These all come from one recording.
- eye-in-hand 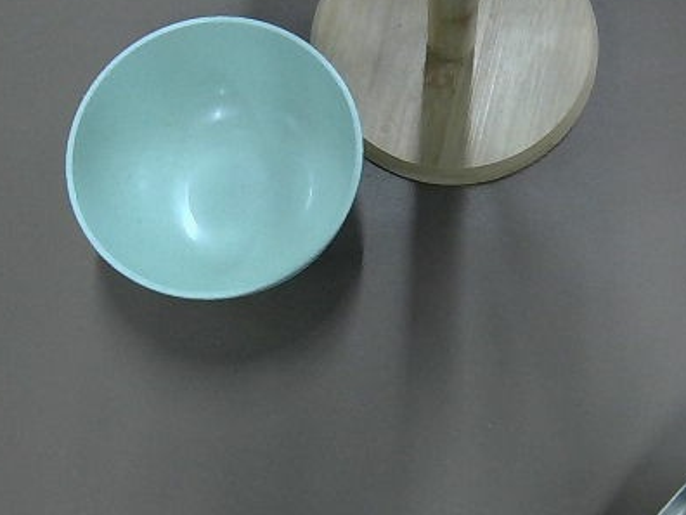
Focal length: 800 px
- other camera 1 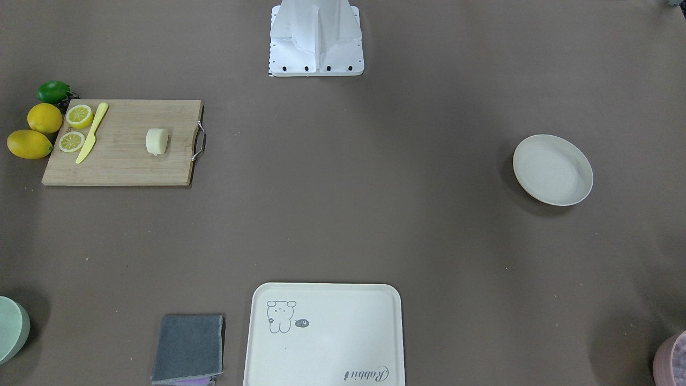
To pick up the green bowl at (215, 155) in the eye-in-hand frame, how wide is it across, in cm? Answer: Approximately 13.5 centimeters
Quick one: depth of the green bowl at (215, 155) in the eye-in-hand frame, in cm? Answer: Approximately 41.1 centimeters
